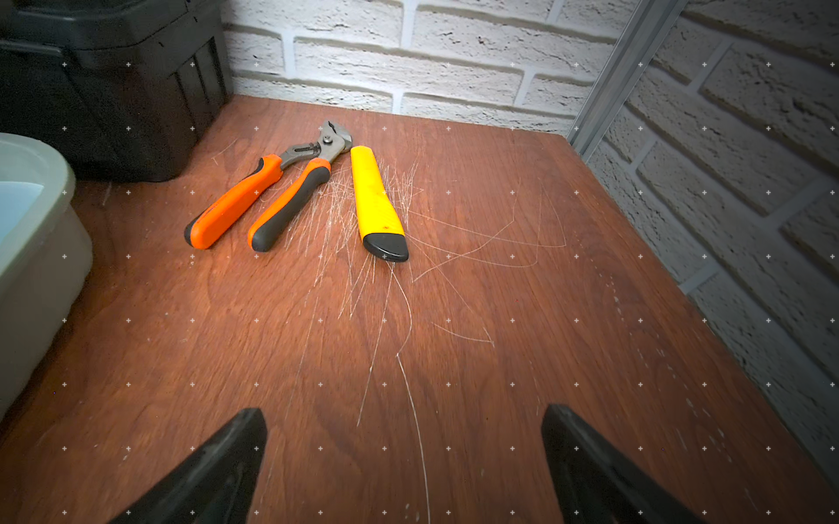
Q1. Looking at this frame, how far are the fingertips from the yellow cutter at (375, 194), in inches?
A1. 7.6 in.

